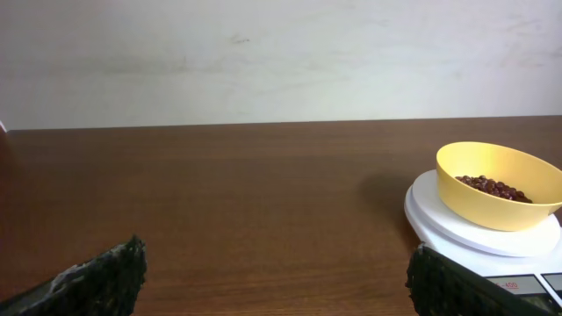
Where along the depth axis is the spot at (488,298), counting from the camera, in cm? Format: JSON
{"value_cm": 6}
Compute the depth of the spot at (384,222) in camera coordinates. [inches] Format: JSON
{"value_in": 14}
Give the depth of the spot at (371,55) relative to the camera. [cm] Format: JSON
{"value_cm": 57}
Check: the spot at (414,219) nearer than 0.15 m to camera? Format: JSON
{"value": false}
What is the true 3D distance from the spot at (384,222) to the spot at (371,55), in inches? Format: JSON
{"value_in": 14}
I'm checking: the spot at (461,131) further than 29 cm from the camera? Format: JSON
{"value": true}
